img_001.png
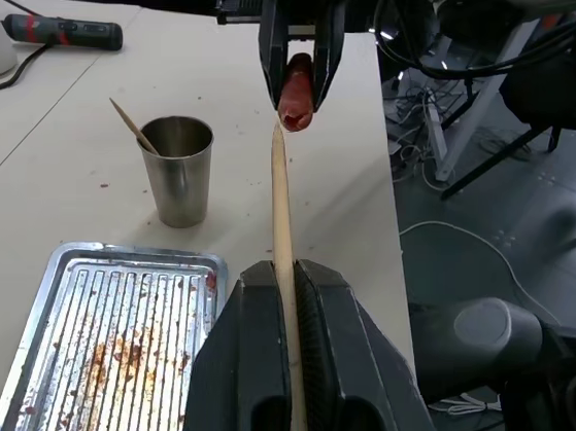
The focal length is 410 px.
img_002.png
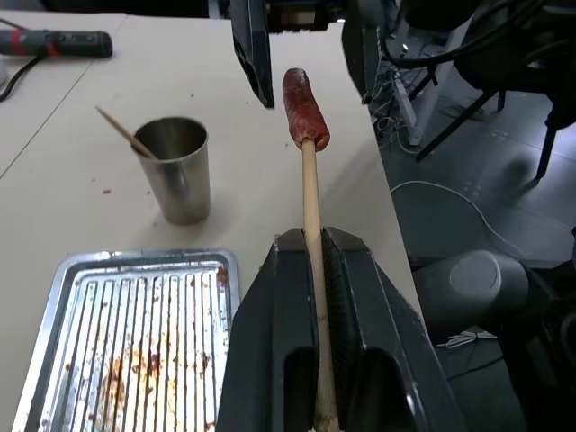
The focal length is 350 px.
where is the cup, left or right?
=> left
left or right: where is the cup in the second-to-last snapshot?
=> left
